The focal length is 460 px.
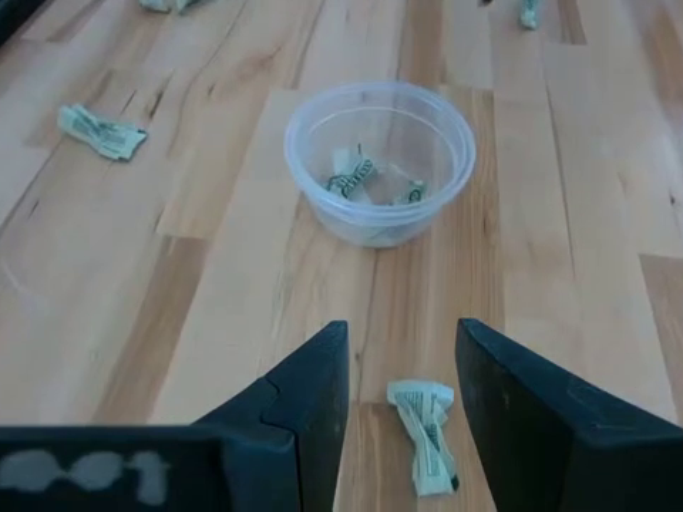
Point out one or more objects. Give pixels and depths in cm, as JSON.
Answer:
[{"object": "sachet", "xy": [424, 434], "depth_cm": 21.6}]

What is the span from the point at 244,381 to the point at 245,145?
0.558ft

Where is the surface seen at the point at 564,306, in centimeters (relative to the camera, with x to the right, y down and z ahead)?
(12.9, 2.9, 25.9)

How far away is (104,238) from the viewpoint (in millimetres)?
285

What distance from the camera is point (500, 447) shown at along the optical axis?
7.9 centimetres

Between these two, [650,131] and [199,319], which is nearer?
[199,319]

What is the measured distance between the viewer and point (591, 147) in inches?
13.05

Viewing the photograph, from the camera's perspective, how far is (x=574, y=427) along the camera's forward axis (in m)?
0.057

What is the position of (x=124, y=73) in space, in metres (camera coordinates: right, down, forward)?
(-0.171, -0.144, 0.372)

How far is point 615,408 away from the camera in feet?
0.202

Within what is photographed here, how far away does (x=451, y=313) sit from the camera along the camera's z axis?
0.844ft

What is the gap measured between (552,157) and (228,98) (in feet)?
0.805

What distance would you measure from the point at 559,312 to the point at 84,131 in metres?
0.331

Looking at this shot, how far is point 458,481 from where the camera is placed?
0.687 feet

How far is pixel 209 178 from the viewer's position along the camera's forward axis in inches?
12.26

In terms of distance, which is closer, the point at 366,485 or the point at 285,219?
the point at 366,485

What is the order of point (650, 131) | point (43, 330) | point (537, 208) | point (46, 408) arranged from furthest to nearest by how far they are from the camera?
point (650, 131) → point (537, 208) → point (43, 330) → point (46, 408)

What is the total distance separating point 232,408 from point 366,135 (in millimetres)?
270
